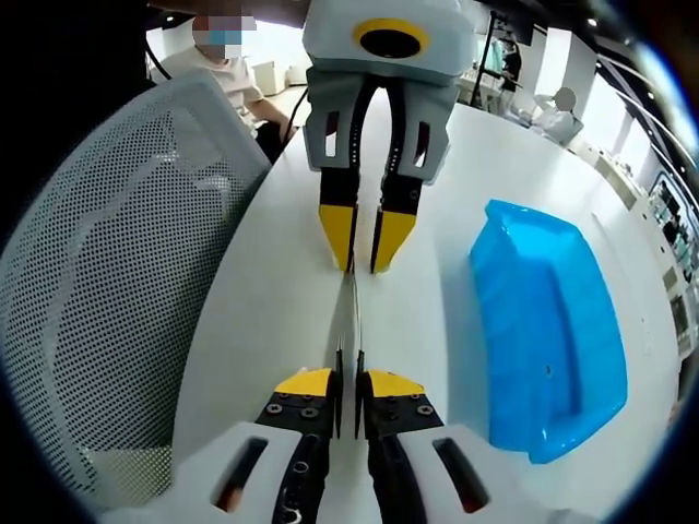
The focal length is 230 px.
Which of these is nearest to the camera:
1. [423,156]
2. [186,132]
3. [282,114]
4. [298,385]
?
[298,385]

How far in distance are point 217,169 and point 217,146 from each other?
0.085 feet

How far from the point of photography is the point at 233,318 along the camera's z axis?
139 millimetres

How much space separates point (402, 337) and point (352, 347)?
32 millimetres

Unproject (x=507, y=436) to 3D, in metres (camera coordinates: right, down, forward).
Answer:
(0.086, 0.094, 0.079)

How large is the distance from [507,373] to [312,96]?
19.1cm

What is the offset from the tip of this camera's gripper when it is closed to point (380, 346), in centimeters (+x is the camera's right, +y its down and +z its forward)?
(1.3, -1.4, 0.7)

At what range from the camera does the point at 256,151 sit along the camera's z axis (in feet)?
0.734

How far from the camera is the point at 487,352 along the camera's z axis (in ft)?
0.419

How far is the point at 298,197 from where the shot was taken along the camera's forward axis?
0.210 m

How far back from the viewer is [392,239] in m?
0.138

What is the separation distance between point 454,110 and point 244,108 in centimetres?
71.0

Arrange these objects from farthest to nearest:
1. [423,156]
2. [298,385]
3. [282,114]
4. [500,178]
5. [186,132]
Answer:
1. [282,114]
2. [500,178]
3. [186,132]
4. [423,156]
5. [298,385]

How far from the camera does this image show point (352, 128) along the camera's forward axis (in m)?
0.110

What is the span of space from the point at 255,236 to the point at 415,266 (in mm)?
132

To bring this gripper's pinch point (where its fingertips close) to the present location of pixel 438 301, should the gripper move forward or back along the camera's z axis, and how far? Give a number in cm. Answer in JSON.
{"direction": "forward", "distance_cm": 2.6}

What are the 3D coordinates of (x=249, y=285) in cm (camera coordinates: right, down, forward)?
(-7.3, 1.3, 15.4)

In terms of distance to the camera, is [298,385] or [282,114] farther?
[282,114]

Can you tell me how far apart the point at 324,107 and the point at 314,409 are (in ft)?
0.462

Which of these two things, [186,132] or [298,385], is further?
[186,132]

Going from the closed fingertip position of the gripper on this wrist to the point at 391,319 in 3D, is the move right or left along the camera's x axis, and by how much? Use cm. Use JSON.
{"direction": "right", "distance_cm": 2.1}

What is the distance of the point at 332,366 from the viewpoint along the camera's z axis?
12.5 centimetres

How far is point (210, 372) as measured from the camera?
0.378ft

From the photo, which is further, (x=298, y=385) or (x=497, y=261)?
(x=497, y=261)

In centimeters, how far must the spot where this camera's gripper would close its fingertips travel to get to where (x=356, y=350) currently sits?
1.3

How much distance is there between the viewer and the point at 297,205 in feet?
0.664

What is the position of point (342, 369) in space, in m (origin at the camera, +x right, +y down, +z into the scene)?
(-0.006, 0.058, 0.121)
